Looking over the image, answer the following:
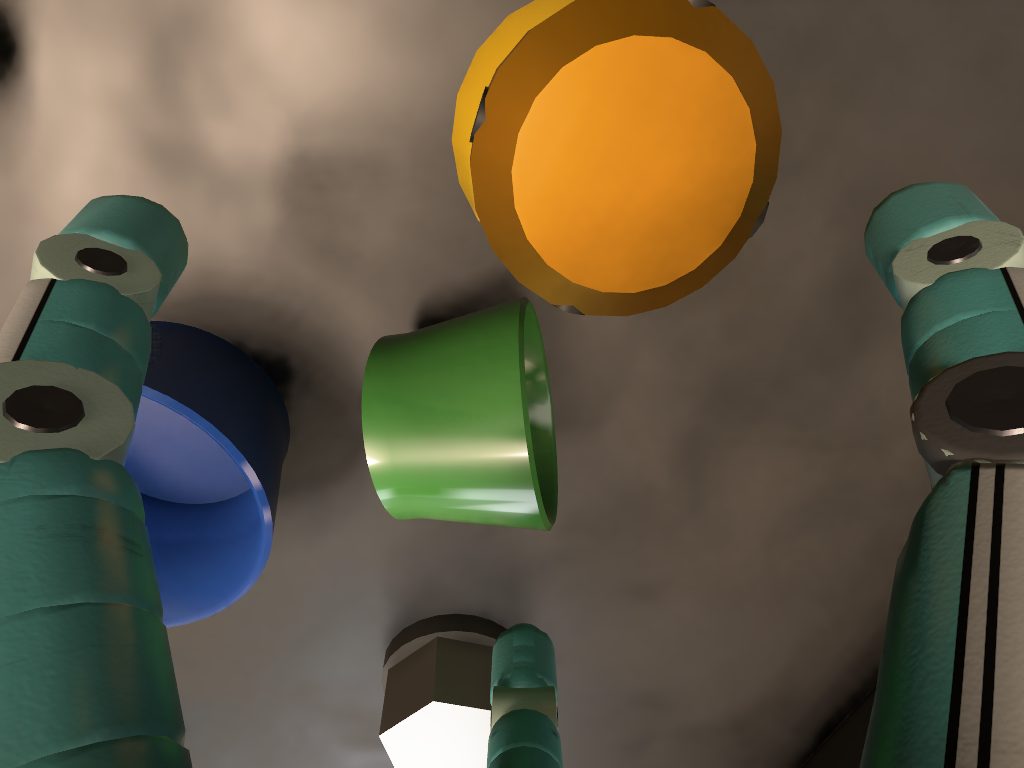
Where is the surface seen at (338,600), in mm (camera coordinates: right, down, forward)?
(-64, 80, 224)

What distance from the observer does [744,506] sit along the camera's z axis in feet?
0.704

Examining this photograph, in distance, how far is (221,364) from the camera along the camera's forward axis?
0.533 ft

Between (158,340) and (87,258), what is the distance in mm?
73

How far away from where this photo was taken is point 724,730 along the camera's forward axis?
276mm

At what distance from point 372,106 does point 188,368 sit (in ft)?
0.258

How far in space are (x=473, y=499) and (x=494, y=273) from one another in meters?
0.066

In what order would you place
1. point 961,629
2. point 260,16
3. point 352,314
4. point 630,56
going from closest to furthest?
point 961,629 < point 630,56 < point 260,16 < point 352,314

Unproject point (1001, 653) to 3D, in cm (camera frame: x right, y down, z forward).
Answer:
(3.9, 2.2, 4.9)

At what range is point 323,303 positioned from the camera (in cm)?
17.1

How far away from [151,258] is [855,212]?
171 millimetres

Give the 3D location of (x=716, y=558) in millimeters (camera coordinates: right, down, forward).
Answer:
(76, 65, 225)

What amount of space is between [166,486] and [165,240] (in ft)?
0.381

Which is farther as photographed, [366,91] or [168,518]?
[168,518]

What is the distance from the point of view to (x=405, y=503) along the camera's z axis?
0.475 ft

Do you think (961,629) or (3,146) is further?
(3,146)

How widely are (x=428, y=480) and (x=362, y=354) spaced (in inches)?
2.25

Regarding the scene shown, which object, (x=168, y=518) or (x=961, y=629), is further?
(x=168, y=518)

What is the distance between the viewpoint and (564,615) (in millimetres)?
235

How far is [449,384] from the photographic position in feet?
0.441

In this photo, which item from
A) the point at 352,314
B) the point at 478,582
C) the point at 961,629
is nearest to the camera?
the point at 961,629

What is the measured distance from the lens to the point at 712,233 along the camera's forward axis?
0.093m

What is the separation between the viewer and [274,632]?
0.230 meters
